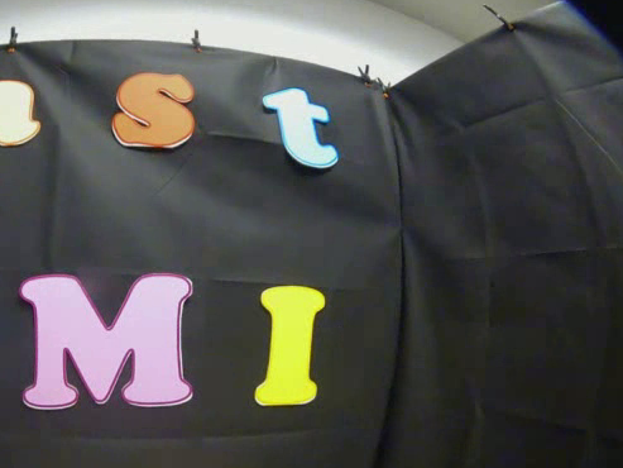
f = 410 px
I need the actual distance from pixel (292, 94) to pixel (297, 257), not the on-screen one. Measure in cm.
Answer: 52
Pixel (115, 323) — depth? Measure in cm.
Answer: 71
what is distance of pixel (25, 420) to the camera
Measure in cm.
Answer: 56
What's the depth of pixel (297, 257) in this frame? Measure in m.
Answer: 0.94
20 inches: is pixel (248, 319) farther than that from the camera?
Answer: yes
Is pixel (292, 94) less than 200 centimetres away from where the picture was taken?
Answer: yes
